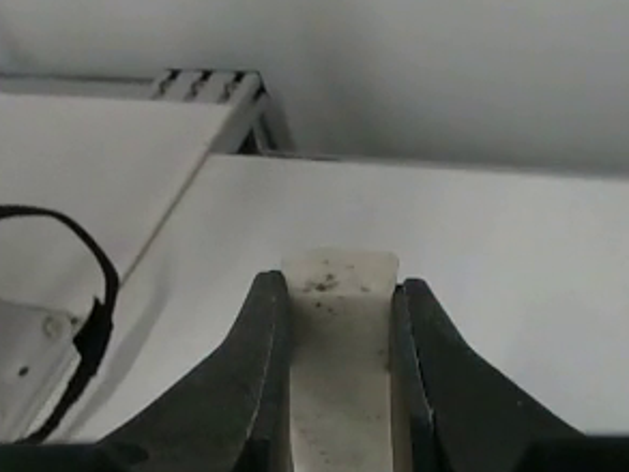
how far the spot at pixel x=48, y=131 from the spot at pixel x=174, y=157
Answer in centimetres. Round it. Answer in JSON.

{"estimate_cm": 13}

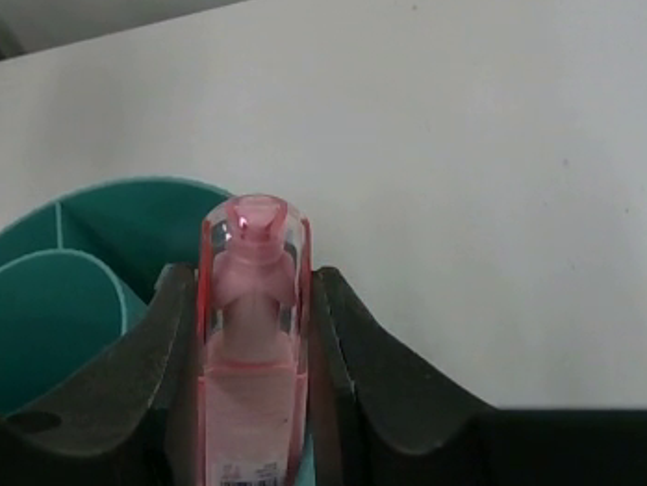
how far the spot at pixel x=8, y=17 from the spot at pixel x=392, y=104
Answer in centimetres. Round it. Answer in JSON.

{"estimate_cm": 38}

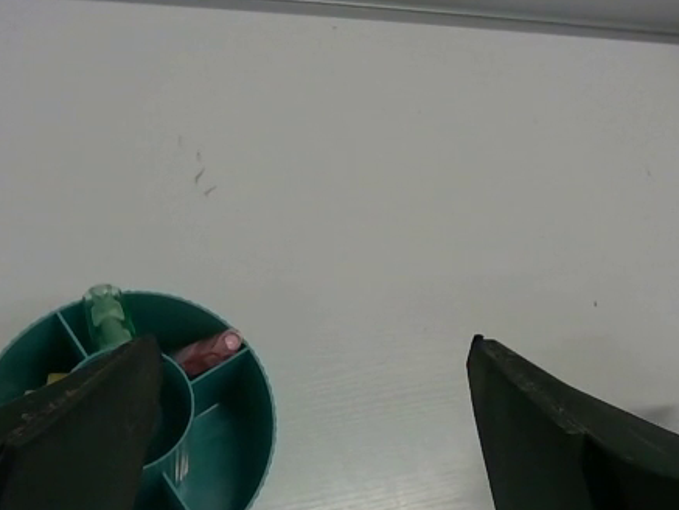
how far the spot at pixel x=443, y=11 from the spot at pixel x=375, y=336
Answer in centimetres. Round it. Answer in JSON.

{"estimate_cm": 49}

